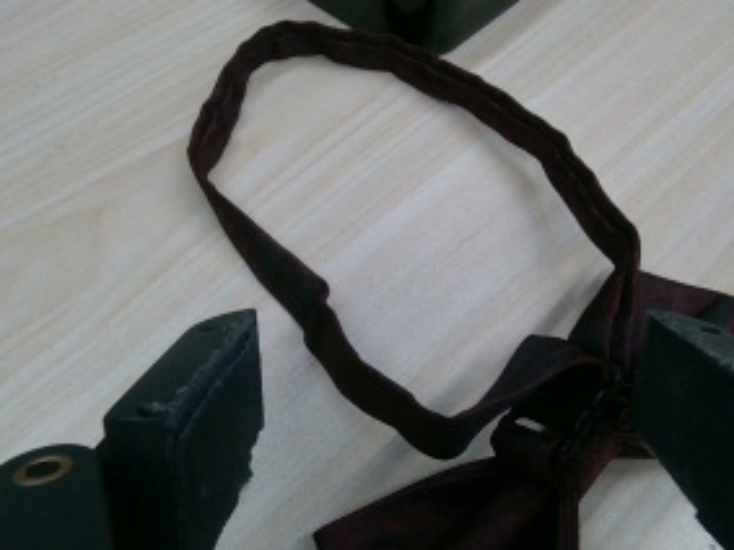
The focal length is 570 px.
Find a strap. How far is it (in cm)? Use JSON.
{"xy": [545, 356], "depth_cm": 11.4}
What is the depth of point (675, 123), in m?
0.194
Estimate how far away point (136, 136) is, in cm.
19.0
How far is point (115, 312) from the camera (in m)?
0.159
